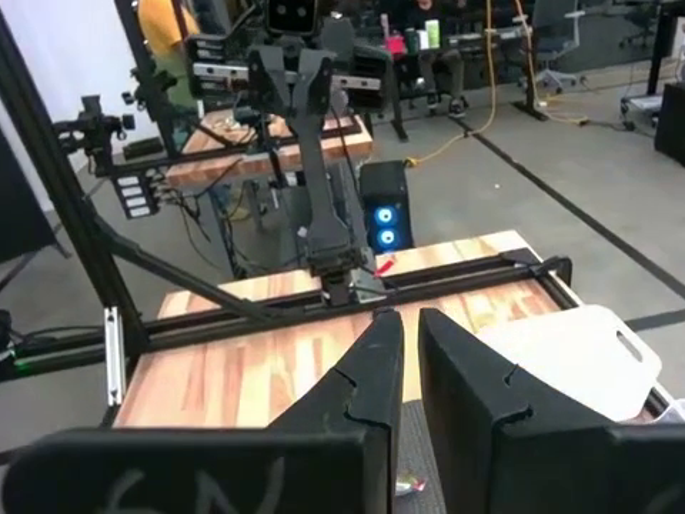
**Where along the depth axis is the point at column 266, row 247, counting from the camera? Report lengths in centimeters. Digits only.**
279.5

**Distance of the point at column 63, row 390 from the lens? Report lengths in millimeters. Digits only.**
2076

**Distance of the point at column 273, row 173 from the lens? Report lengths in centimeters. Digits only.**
172.8

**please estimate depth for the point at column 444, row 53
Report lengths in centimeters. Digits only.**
409.9

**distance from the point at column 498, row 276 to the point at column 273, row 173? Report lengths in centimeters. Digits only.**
109.3

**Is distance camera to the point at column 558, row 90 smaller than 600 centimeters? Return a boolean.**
true

